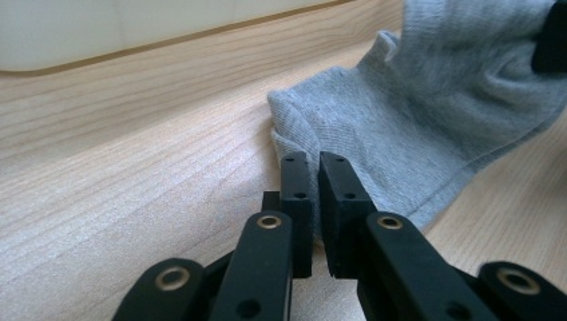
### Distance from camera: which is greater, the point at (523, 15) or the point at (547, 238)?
the point at (547, 238)

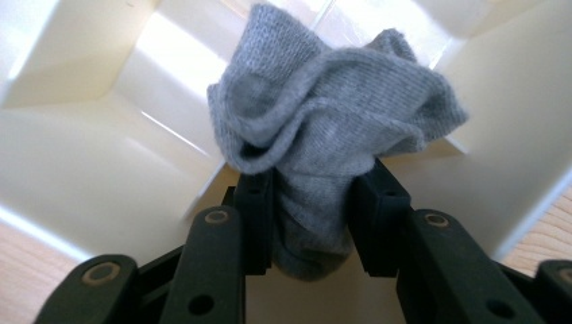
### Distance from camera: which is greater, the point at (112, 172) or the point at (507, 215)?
the point at (112, 172)

